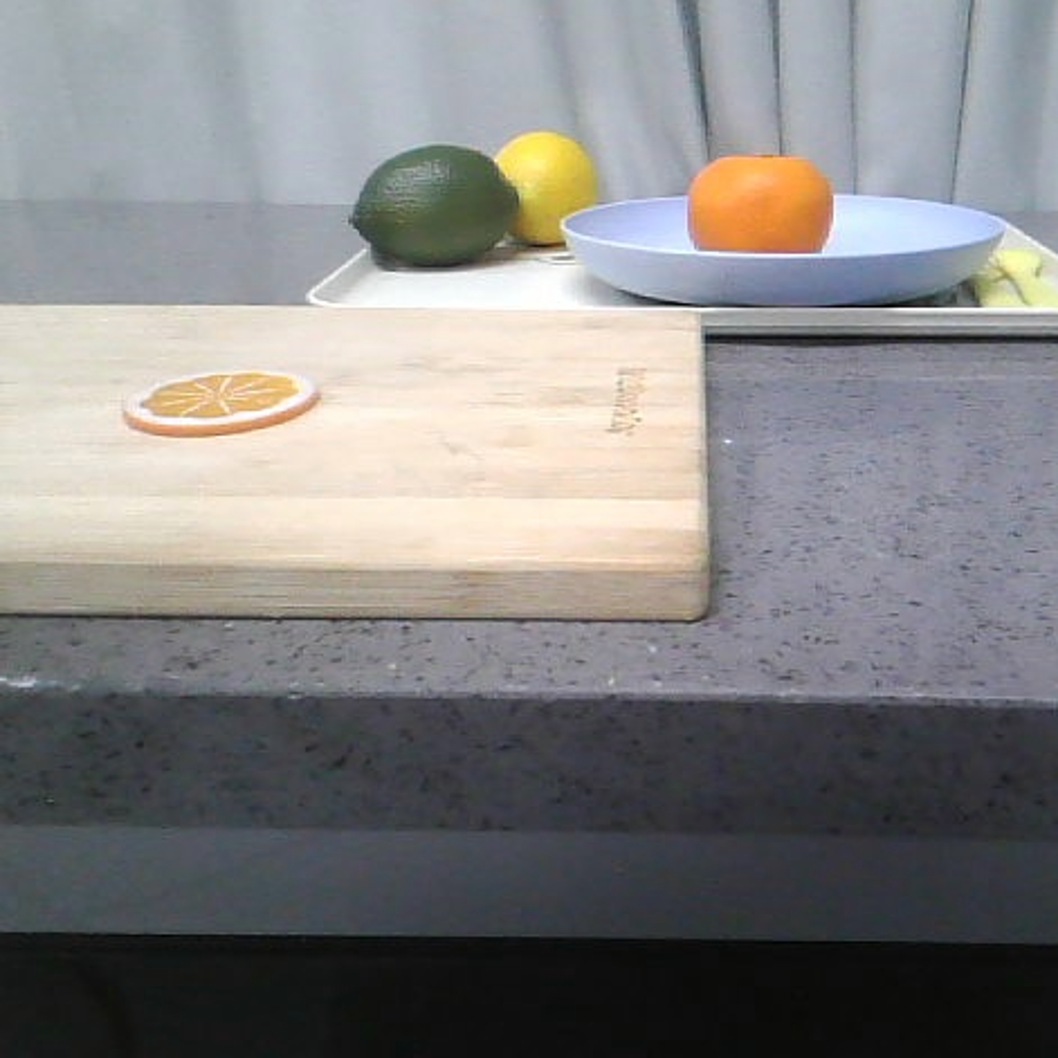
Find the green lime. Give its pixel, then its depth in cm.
(445, 203), 59.0 cm
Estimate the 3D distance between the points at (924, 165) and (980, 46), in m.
0.087
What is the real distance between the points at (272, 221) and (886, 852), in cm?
74.8
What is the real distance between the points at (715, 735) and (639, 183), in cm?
68.0
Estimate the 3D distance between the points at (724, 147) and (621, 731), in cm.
65.2
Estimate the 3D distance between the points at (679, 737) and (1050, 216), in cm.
71.0
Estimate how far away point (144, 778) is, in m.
0.255
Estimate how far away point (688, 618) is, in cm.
26.9
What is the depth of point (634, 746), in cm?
25.0
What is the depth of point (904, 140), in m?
0.808
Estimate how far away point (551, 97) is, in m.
0.802
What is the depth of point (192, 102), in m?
0.806
